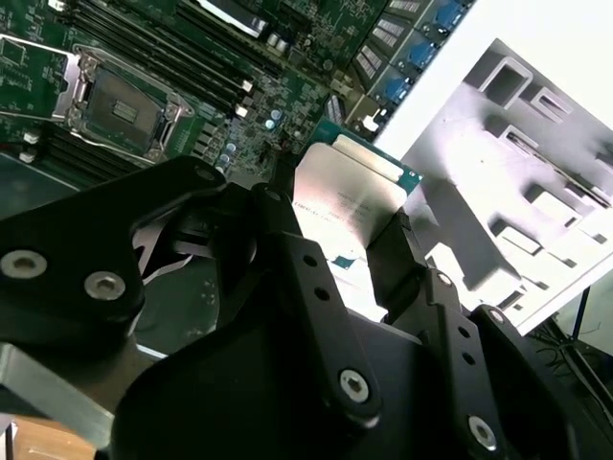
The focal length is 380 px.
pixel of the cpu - 347,200
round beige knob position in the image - Not in the image.
